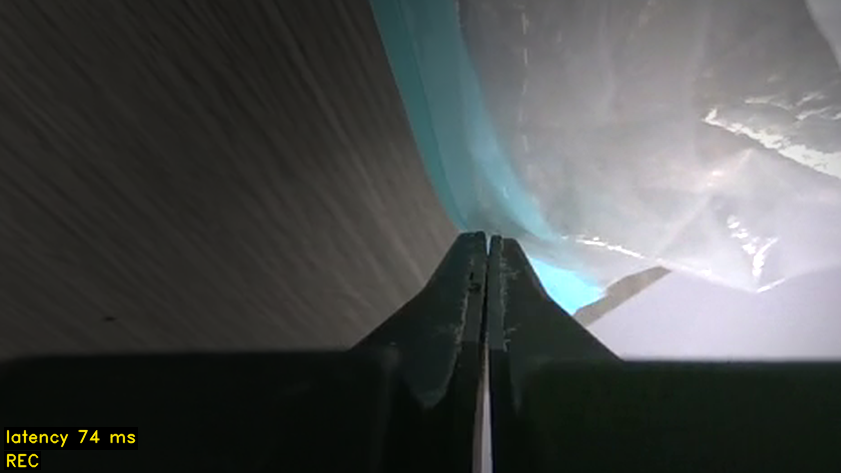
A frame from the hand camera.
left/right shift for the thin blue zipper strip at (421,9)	Left 1.4 centimetres
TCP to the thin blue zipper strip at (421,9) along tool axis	4.0 centimetres
